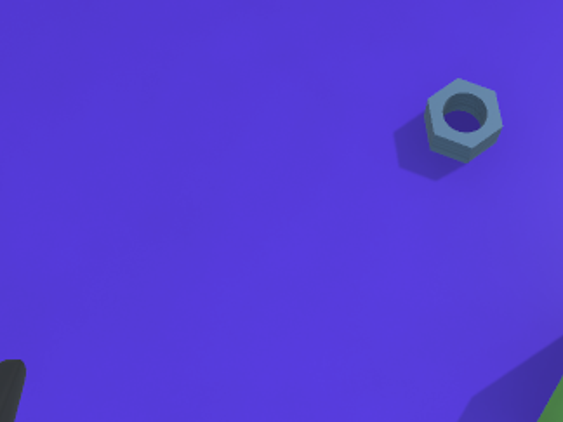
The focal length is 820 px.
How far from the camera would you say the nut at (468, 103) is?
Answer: Roughly 23.2cm.
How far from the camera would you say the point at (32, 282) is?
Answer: Roughly 22.5cm.
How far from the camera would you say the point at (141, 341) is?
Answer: Roughly 21.7cm.
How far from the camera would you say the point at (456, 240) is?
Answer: Roughly 22.2cm.
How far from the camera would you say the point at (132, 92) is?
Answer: Roughly 24.5cm.
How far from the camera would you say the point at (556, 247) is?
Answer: Roughly 22.0cm.
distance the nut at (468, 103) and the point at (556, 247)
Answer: Roughly 4.8cm.
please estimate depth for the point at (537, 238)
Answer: Roughly 22.1cm.
